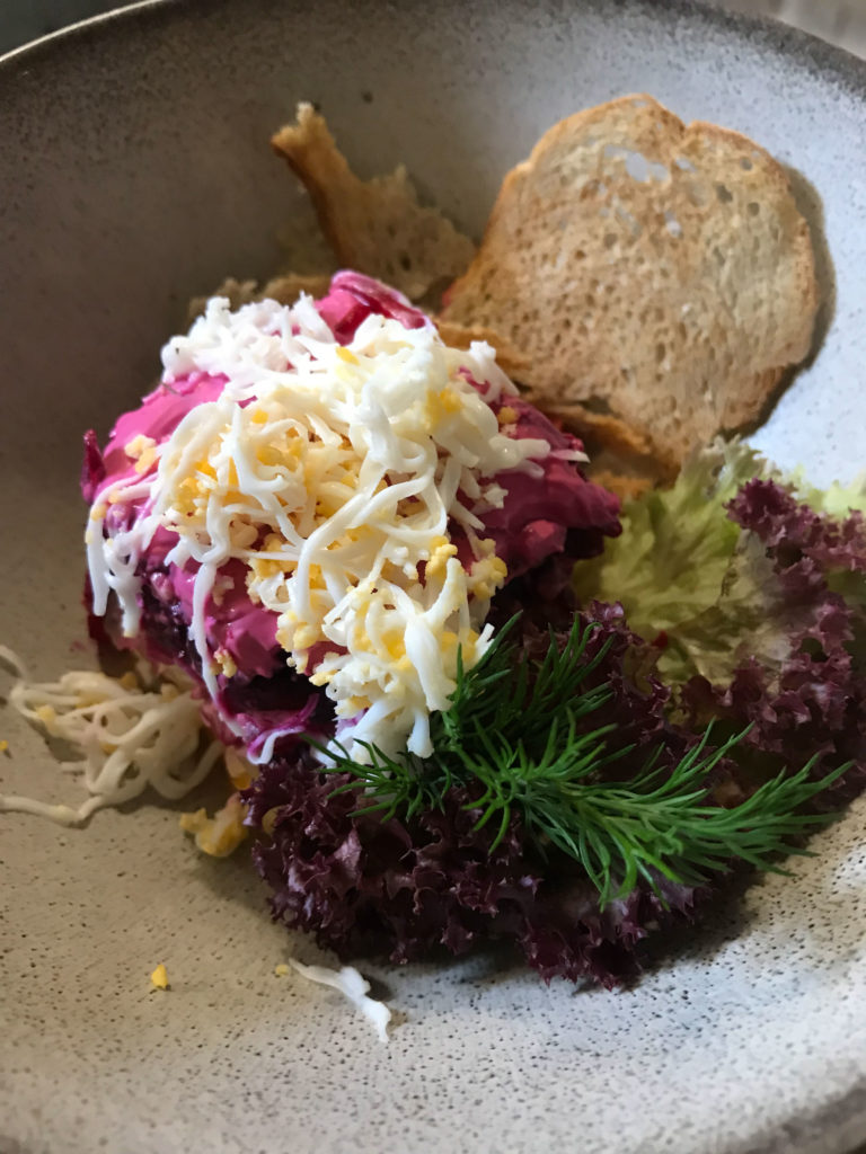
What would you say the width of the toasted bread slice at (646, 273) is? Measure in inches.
Around 2.6 in, I'd say.

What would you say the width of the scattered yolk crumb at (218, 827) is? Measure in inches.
Around 0.4 in, I'd say.

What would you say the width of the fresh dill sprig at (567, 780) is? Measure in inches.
Around 1.3 in, I'd say.

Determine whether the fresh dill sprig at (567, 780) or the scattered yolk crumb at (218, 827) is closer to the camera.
The closer one is the fresh dill sprig.

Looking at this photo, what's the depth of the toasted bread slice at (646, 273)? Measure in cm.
Depth: 29.7 cm.

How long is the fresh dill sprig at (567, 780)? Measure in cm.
Approximately 7.8 cm.

